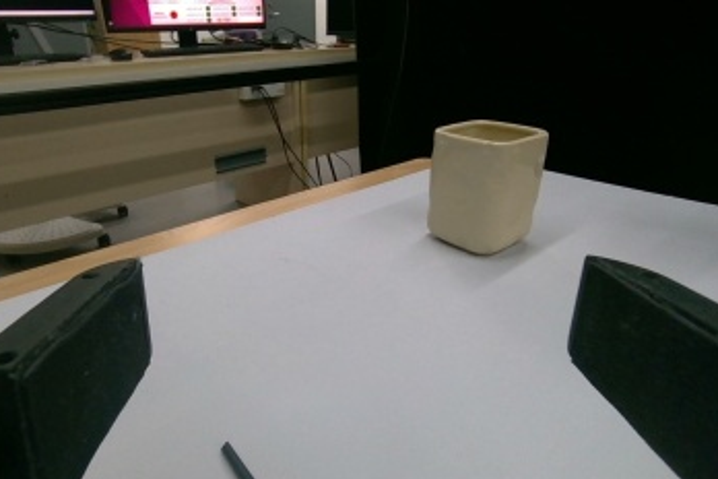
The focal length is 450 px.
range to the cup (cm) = 37.8
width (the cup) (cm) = 9.6
